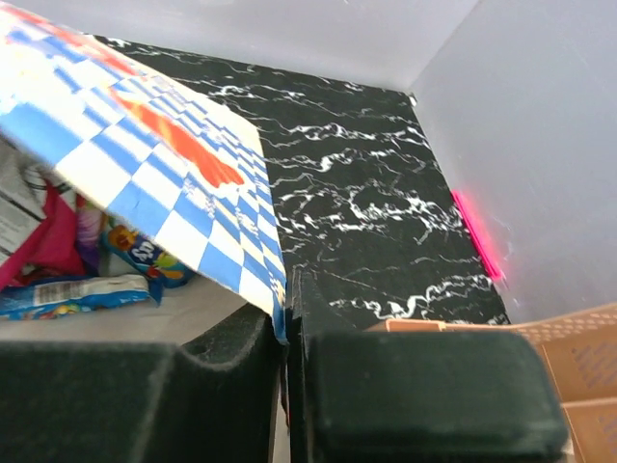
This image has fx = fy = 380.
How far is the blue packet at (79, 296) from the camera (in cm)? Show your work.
True size ≈ 2.6 cm
Opposite edges: (77, 276), (82, 311)
Size in the image = √((82 − 77)² + (311 − 276)²) = 35 px
Distance from the camera = focal length × true size / size in the image = 380 × 2.6 / 35 = 28.2 cm
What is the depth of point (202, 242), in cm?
9.6
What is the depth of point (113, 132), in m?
0.095
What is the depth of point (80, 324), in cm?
30.4
